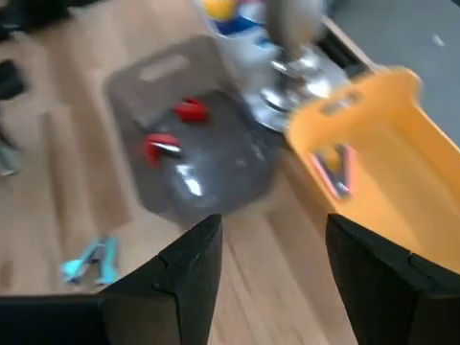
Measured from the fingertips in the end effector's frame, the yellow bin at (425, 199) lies 16.9 cm to the right, 8.1 cm down and 19.0 cm forward.
